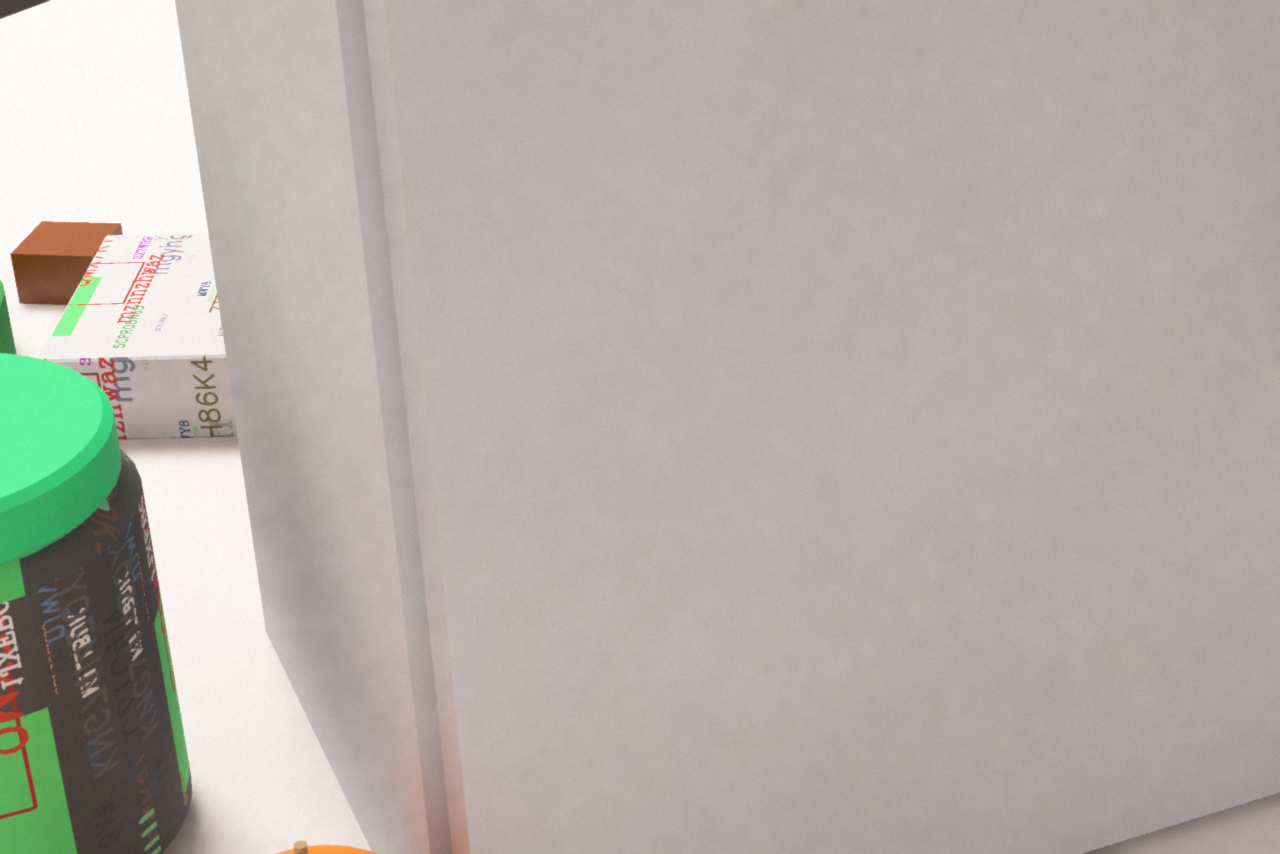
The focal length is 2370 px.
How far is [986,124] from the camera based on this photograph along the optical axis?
42.9 cm

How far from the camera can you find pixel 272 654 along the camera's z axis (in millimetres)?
611

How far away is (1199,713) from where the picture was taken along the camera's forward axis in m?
0.52

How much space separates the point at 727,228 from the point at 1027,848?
17.3cm

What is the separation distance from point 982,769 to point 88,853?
0.632 feet

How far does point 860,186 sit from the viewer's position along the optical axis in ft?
1.39

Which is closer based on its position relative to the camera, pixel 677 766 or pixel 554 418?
pixel 554 418

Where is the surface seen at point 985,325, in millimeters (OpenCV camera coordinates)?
(65, -19, 448)

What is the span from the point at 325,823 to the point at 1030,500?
0.18 m

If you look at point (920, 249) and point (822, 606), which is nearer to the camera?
point (920, 249)

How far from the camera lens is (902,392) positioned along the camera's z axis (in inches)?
17.64

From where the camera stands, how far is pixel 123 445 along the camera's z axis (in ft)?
2.35

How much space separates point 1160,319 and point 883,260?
0.07 metres

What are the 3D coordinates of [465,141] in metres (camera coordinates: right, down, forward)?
(-0.029, -0.047, 0.392)

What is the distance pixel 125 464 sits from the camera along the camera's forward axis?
1.704 feet

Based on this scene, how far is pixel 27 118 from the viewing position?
0.97m

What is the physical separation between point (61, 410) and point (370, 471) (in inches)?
3.74

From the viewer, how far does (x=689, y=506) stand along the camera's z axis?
44.1cm

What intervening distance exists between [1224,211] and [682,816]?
6.28 inches

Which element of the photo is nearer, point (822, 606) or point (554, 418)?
point (554, 418)

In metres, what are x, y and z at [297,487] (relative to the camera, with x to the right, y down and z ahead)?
(-0.076, 0.013, 0.526)
